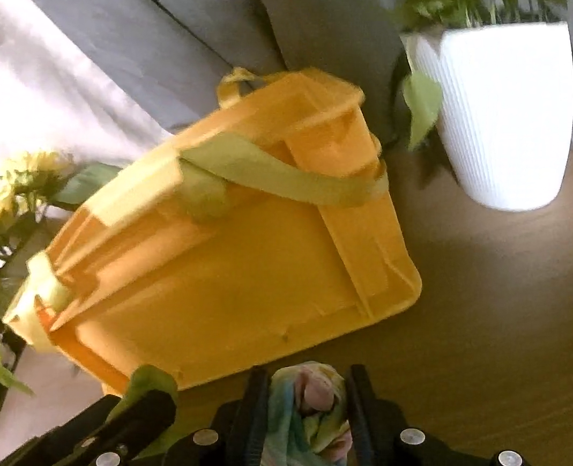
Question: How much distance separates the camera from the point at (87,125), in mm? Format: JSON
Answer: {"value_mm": 353}

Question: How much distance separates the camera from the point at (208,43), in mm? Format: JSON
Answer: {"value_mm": 315}

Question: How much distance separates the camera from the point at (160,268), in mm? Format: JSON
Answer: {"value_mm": 178}

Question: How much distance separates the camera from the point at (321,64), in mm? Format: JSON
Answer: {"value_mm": 307}

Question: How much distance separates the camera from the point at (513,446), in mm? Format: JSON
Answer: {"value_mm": 108}

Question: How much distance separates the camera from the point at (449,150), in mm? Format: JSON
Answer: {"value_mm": 250}

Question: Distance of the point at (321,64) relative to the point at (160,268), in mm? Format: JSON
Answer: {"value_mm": 254}

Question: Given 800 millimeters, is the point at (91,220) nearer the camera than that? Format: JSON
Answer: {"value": true}

